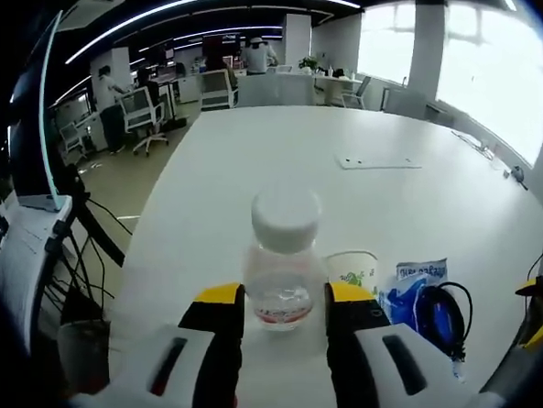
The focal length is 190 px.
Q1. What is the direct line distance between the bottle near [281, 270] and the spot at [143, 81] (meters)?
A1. 2.935 m

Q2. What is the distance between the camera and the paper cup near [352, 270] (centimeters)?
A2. 17.5 cm

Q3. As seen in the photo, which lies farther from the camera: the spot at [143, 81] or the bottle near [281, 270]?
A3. the spot at [143, 81]

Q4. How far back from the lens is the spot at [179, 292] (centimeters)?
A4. 21.8 cm

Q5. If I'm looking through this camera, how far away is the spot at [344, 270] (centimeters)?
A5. 17.9 cm

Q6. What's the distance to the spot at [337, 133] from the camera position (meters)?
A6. 0.599 m

